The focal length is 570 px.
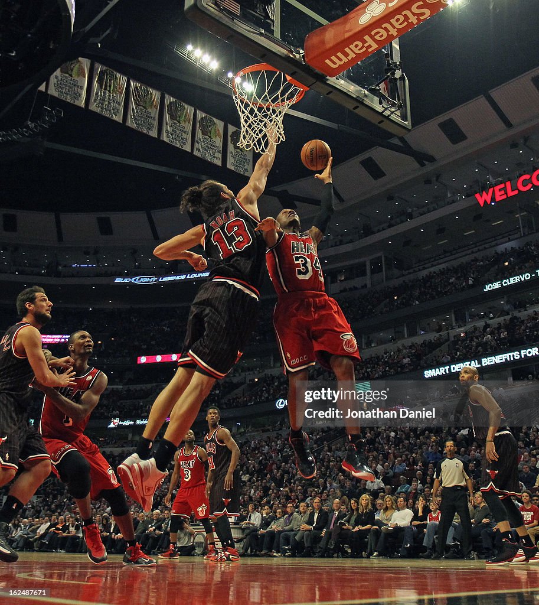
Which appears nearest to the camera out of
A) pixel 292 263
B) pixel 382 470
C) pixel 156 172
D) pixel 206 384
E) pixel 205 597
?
pixel 205 597

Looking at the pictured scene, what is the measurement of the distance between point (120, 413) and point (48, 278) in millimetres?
9814

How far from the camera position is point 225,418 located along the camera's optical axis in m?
33.8

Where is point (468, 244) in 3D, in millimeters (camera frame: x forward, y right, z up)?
(33250, 11584, 3352)

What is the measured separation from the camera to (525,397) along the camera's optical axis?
23562mm

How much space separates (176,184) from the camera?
32.1m

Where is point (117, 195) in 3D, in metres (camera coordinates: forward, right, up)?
(34.31, -9.12, 6.44)

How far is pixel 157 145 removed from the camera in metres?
28.4

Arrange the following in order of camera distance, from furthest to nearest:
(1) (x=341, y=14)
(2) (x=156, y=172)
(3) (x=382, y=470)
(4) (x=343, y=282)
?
(4) (x=343, y=282)
(2) (x=156, y=172)
(3) (x=382, y=470)
(1) (x=341, y=14)

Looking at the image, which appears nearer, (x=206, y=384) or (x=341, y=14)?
(x=206, y=384)

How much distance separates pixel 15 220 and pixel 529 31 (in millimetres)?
30635

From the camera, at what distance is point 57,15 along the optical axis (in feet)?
45.1

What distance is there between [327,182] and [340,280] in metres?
31.7

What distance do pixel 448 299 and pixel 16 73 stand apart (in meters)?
22.5

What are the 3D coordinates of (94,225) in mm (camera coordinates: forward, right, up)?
(37375, -11476, 5042)

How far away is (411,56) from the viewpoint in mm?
23156

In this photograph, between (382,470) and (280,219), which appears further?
(382,470)

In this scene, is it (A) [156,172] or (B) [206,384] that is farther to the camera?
(A) [156,172]

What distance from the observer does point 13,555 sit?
441 centimetres

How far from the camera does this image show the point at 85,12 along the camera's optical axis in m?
17.6

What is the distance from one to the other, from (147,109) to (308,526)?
48.1 feet

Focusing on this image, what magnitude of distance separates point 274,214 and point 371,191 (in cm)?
564

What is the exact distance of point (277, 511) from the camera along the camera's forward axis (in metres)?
14.1
